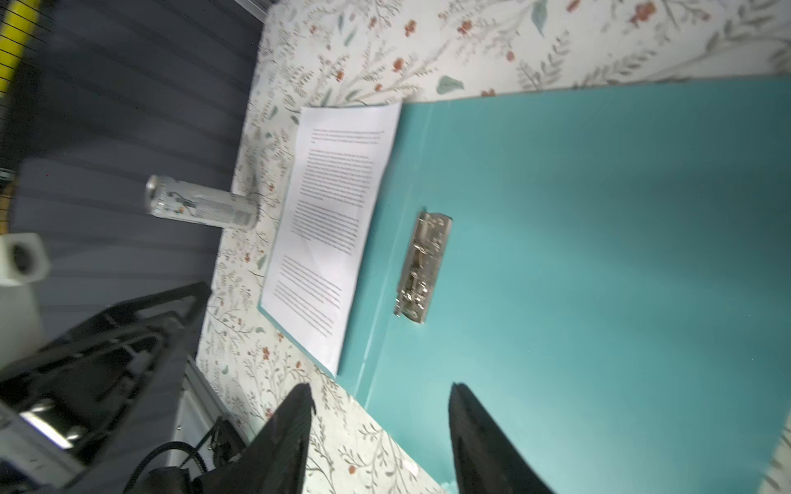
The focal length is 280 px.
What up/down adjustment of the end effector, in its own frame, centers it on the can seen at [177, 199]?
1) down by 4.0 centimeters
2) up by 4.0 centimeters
1
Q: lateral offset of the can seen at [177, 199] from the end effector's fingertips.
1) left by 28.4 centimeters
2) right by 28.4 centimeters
1
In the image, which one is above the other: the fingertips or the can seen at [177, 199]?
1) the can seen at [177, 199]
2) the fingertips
1
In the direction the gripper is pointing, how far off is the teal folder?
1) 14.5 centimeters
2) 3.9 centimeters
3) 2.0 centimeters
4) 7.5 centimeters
4
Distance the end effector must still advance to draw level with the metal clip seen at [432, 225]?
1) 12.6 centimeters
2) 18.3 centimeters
2
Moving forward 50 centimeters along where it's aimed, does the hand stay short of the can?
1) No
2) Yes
1
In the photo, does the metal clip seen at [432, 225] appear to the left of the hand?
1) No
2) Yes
1
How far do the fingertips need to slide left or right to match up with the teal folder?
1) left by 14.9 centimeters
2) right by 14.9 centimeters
2
